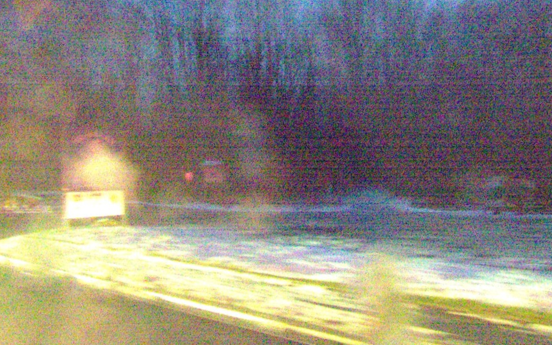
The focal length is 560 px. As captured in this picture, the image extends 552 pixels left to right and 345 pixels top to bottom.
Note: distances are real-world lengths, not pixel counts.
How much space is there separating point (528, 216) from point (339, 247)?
22.3 meters

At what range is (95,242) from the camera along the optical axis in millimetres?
11086

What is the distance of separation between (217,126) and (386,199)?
17.1 m

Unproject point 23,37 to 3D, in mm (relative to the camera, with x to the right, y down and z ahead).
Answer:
(-10244, -5342, 22683)

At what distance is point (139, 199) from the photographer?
35.1 metres

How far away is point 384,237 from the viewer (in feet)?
48.0

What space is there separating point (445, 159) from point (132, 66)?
36.0 metres

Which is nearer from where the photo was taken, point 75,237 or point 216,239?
point 75,237

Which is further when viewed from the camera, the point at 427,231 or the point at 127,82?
the point at 127,82

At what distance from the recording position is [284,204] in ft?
103

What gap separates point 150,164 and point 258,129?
7.87 meters

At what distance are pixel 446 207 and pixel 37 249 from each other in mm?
30123

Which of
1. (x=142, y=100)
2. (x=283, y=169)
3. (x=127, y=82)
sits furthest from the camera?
(x=142, y=100)

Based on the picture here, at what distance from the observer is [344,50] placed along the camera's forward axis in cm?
4639

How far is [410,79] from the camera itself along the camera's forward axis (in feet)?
144

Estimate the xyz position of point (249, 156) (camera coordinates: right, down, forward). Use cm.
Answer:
(-168, -97, 3515)

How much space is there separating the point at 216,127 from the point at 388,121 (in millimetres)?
26229

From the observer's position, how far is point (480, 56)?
142 ft

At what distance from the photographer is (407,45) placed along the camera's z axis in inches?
1892

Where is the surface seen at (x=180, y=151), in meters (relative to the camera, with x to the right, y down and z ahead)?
(-5.69, -1.23, 33.46)

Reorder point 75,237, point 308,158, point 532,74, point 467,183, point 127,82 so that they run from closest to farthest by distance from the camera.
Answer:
1. point 75,237
2. point 308,158
3. point 467,183
4. point 532,74
5. point 127,82

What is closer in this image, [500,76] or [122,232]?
[122,232]

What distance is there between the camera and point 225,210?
2921 cm
